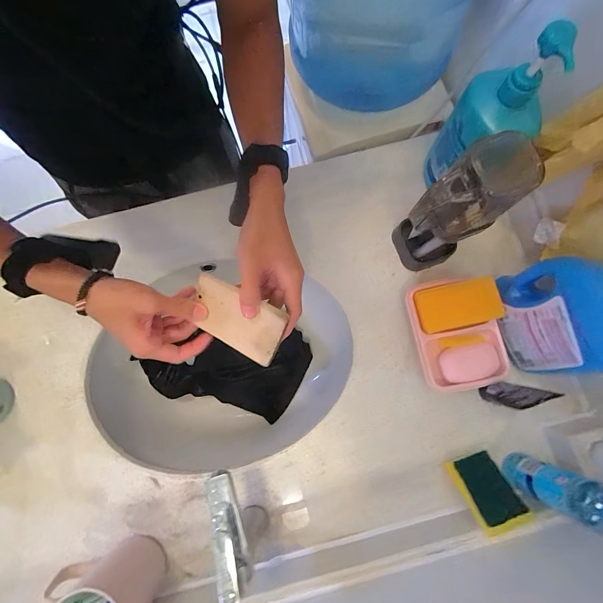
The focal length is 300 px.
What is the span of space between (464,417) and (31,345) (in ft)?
2.234

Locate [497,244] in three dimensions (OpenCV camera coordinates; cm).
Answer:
(29.7, -8.6, 44.7)

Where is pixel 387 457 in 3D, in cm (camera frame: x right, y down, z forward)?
(12.5, 22.7, 43.0)

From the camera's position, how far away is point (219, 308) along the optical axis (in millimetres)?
337

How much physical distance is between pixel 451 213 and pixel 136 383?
1.977ft

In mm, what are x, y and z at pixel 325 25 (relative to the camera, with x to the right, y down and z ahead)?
(32, -371, 398)

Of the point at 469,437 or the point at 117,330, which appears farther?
the point at 469,437

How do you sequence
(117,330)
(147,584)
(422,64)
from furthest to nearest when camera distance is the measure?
(422,64) → (147,584) → (117,330)

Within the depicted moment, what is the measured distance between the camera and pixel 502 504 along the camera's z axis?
36.9 cm

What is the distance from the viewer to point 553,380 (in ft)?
1.510

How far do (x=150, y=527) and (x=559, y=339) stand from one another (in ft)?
1.932

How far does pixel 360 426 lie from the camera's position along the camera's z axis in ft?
1.464

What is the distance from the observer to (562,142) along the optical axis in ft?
1.211

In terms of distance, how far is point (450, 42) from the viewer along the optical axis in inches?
15.89

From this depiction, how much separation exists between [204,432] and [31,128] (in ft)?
1.914

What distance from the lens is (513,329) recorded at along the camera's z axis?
415mm

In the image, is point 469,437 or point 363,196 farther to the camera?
point 363,196

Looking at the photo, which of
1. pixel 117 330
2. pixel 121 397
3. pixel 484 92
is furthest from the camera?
pixel 121 397

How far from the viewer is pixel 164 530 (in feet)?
1.368

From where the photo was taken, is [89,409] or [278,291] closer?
[278,291]

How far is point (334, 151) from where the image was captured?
55.2cm

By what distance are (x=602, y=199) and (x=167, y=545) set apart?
2.248 feet

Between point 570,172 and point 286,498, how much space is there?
0.560 meters
